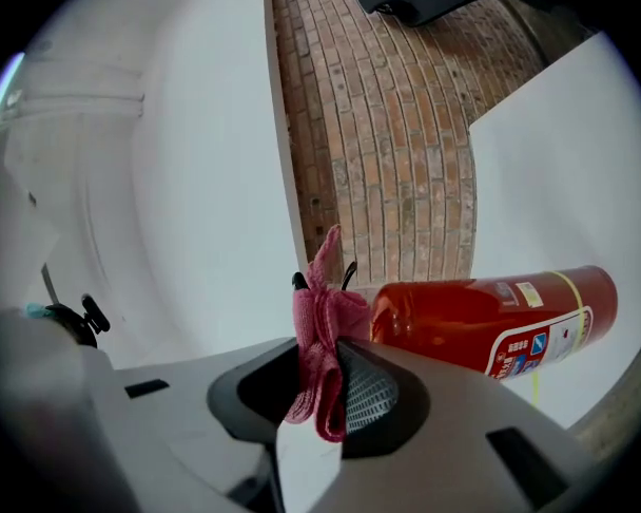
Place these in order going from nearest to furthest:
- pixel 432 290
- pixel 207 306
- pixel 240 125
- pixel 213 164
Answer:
pixel 432 290
pixel 240 125
pixel 213 164
pixel 207 306

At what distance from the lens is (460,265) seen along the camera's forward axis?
20.29 inches

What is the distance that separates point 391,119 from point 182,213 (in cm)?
109.9

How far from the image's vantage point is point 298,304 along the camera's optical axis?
0.320ft

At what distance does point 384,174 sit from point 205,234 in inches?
33.78

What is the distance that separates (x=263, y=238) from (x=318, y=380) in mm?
576

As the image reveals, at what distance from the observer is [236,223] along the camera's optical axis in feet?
2.013

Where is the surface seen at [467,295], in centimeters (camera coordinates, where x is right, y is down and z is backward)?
(13.9, 3.6, -11.6)

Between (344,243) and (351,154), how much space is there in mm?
348

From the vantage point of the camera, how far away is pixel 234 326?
87.0 centimetres

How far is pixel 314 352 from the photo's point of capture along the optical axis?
9.2 cm

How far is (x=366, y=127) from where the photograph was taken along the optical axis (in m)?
0.478

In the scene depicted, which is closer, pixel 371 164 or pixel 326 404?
pixel 326 404

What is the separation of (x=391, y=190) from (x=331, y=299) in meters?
0.565

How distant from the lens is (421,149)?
0.444 meters

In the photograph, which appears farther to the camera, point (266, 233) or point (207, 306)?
point (207, 306)

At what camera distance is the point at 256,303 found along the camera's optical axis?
0.723 m

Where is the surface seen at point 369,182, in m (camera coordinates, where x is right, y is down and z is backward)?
(0.181, -0.276, -0.544)

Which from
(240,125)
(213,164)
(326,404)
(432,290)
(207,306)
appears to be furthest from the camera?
(207,306)

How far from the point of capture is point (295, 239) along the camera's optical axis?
57.4cm

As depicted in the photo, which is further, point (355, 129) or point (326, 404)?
point (355, 129)

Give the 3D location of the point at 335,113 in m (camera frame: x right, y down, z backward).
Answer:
(0.058, -0.550, -0.491)

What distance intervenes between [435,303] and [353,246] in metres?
0.527
